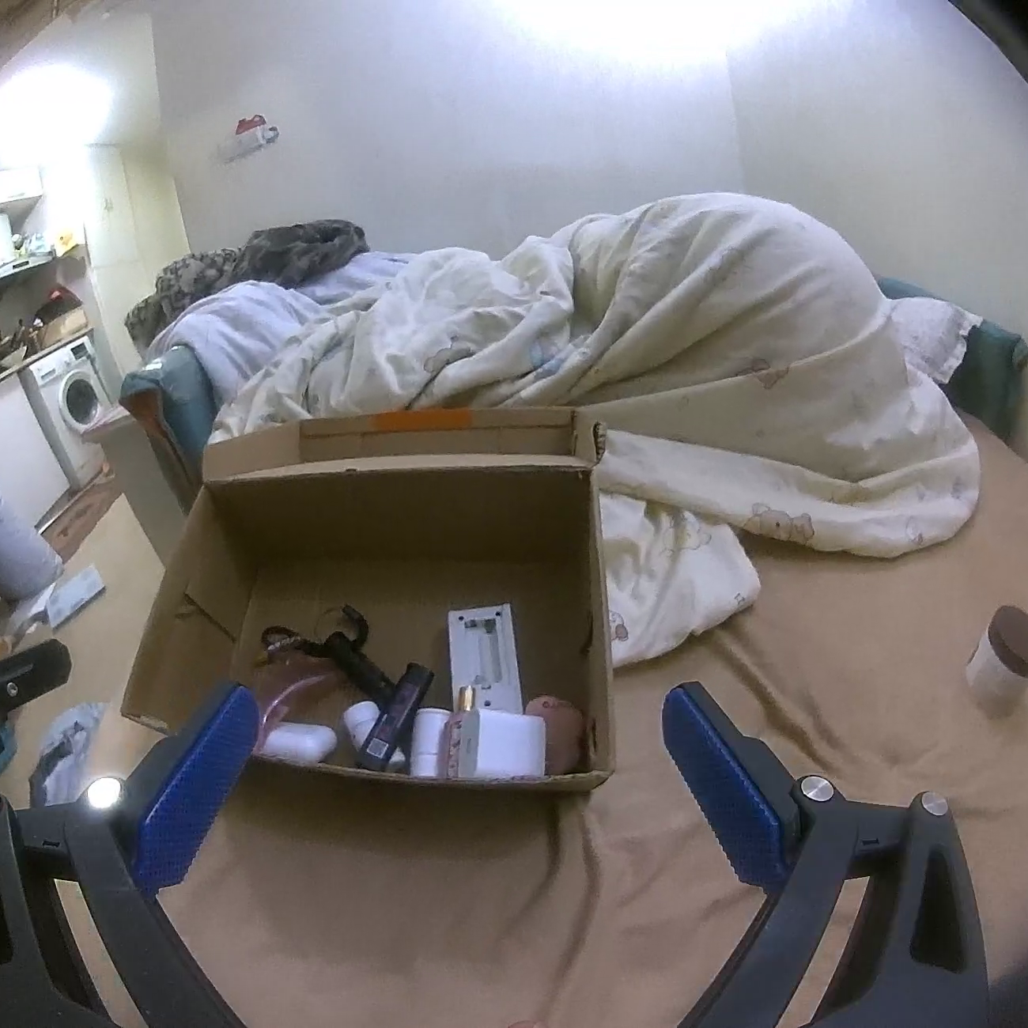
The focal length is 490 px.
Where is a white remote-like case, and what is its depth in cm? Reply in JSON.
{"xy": [485, 652], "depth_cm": 31.9}
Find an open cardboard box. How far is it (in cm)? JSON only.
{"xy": [388, 513], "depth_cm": 34.4}
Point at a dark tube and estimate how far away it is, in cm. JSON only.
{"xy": [401, 712], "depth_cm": 29.6}
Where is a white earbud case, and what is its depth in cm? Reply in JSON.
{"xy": [296, 742], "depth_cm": 27.8}
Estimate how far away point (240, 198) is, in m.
1.28
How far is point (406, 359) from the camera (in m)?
0.49
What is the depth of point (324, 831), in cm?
25.9
